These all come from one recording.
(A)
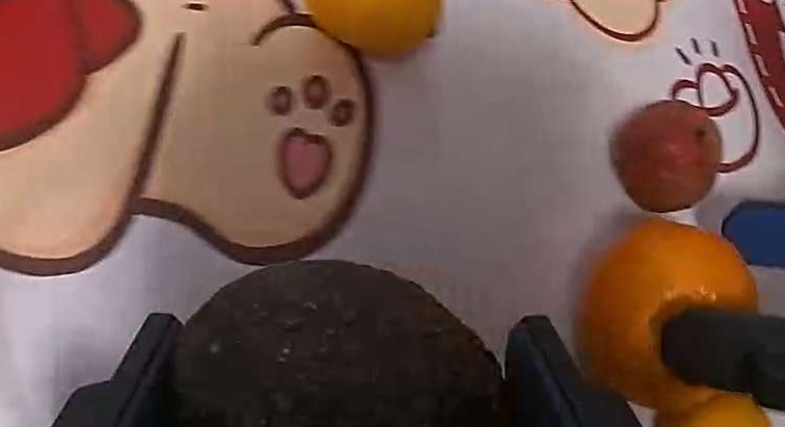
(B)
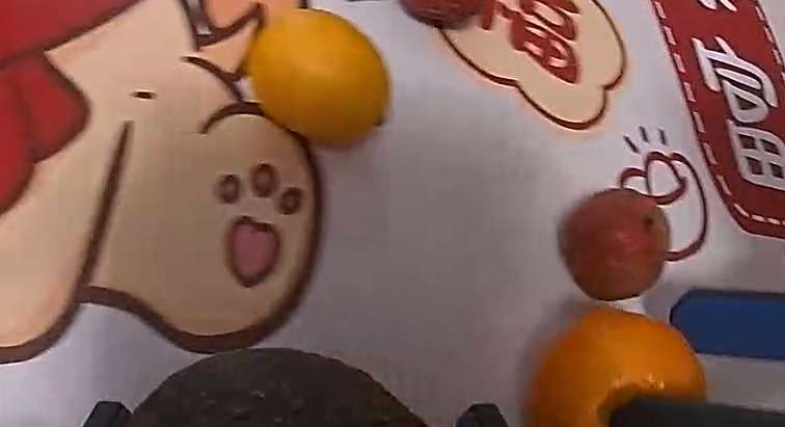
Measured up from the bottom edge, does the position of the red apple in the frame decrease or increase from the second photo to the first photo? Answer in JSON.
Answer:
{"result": "increase"}
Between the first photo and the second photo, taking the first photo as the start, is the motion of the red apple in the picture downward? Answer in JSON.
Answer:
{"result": "yes"}
